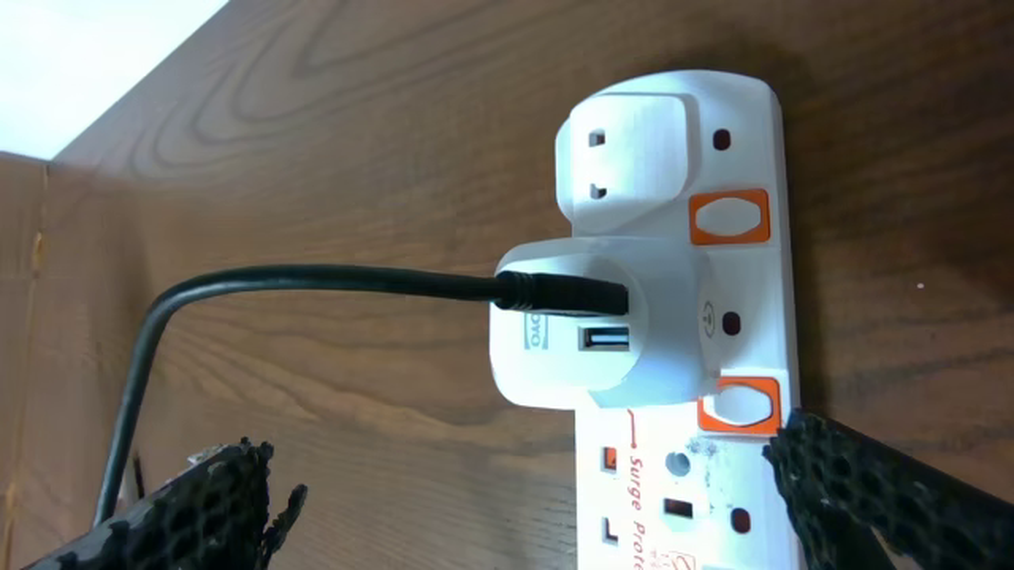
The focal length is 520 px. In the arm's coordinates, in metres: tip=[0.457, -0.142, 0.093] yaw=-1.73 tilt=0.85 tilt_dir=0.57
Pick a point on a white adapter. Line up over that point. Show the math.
White adapter: pixel (670, 374)
Going straight down, the gripper lands at: (658, 432)
Error right in the image ≈ 0.015 m
Error up in the image ≈ 0.018 m
Image right, in the arm's axes = (cos(yaw), sin(yaw)) = (cos(-1.73), sin(-1.73)) = (-0.159, -0.987)
Image up, in the arm's axes = (-sin(yaw), cos(yaw)) = (0.987, -0.159)
Move = error right × image right + error up × image up = 0.015 × (-0.159, -0.987) + 0.018 × (0.987, -0.159) = (0.015, -0.018) m
New position = tip + move = (0.457, -0.142) + (0.015, -0.018) = (0.472, -0.160) m
Distance to move = √(0.015² + (-0.018)²) = 0.023 m
Lined up before moving (within 0.02 m)? 0.023 ≥ 0.02, so no
